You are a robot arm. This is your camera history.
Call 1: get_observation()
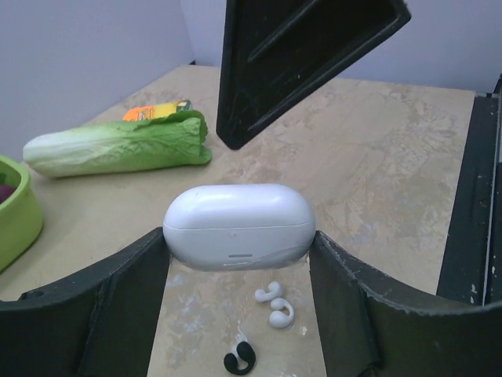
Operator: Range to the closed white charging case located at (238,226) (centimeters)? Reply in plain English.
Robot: The closed white charging case located at (238,226) sits about 12.4 centimetres away.
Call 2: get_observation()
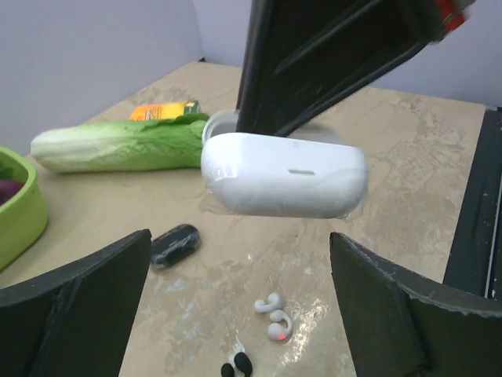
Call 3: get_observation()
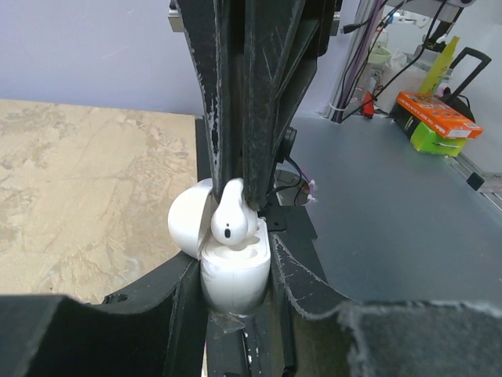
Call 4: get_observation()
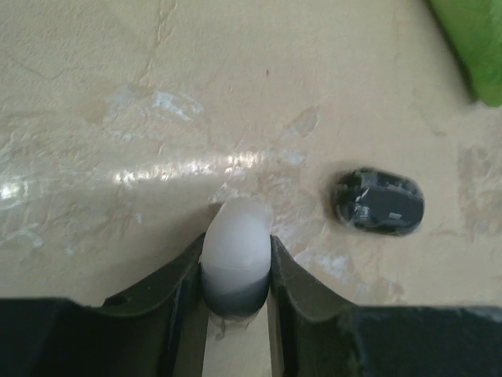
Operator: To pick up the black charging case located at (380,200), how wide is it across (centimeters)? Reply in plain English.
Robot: Probably around 3.7 centimetres.
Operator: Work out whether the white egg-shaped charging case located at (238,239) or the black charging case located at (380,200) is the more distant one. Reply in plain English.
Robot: The black charging case is more distant.
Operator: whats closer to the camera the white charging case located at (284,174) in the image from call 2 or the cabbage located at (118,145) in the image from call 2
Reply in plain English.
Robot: The white charging case, it seems.
